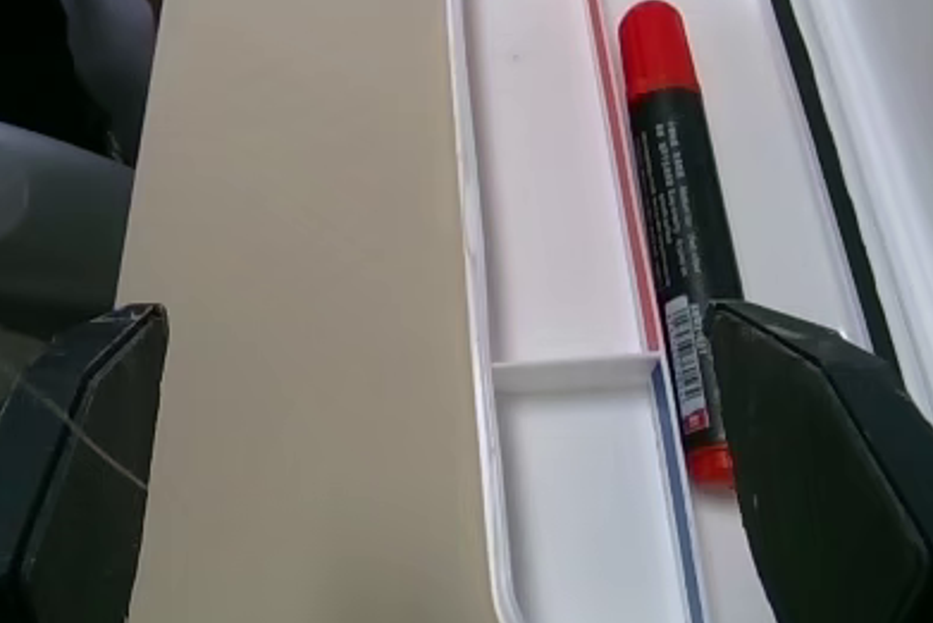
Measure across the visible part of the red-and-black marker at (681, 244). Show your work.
Actual span: about 1.7 cm
Edges: (650, 250), (728, 237)
Span in the image = sqrt((728 - 650)^2 + (250 - 237)^2) = 79 px
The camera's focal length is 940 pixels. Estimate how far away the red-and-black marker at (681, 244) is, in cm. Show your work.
Depth = focal length * actual span / span in the image = 940 * 1.7 / 79 = 20.2 cm
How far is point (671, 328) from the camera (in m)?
0.20
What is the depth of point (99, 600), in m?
0.09
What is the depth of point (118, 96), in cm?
117.4
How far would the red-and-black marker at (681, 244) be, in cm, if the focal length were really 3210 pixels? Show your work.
Depth = focal length * actual span / span in the image = 3210 * 1.7 / 79 = 69.1 cm
